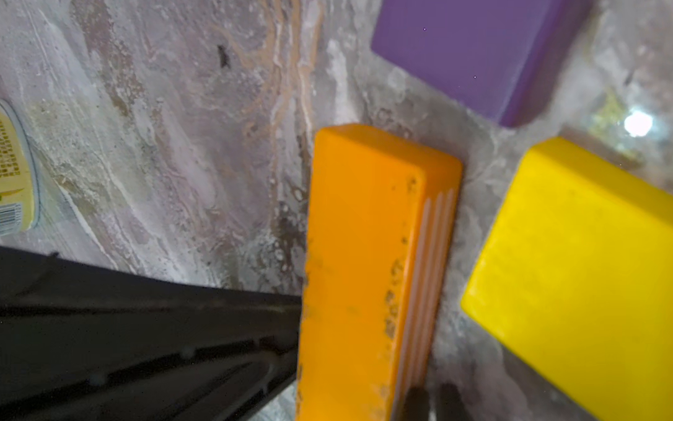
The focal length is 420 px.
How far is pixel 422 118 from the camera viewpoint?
85 mm

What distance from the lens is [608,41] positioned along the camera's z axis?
5.6 centimetres

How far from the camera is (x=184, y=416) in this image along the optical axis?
0.12 m

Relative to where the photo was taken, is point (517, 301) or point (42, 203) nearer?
point (517, 301)

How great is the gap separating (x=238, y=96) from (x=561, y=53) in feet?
0.31

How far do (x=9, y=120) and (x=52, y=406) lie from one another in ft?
0.79

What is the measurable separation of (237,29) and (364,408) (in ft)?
0.32

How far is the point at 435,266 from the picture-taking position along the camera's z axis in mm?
84

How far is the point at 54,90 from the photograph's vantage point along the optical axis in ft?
0.75

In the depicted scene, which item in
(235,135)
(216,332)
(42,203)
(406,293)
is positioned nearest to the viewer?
(406,293)

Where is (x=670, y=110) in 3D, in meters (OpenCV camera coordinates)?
(0.050, -0.014, 0.053)

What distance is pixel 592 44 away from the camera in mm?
58

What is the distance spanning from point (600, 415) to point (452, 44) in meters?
0.06

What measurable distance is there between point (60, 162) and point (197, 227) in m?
0.13

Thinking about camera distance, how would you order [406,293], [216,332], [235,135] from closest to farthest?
[406,293] → [216,332] → [235,135]

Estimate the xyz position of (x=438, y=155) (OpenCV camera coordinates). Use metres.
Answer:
(0.020, -0.010, 0.080)

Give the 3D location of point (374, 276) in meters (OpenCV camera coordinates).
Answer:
(0.008, 0.012, 0.084)

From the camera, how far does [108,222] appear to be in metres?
0.22

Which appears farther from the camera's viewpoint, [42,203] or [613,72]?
[42,203]

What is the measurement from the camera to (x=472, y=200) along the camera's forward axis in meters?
0.08

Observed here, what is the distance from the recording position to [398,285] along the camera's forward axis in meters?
0.08

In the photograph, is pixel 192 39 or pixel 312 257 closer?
pixel 312 257

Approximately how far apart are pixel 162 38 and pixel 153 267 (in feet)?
0.29
